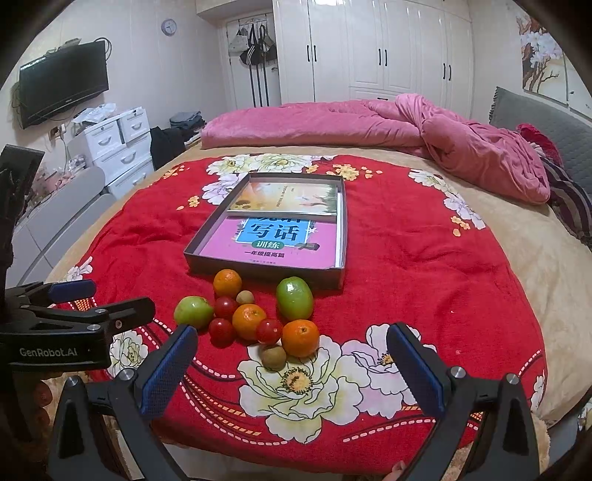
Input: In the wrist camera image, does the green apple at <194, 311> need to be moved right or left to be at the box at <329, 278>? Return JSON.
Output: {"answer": "right"}
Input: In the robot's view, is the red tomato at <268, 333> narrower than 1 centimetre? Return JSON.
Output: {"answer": false}
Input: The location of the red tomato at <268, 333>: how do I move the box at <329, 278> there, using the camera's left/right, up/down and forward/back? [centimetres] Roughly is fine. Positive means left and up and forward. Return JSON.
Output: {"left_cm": 7, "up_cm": -5, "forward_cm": -6}
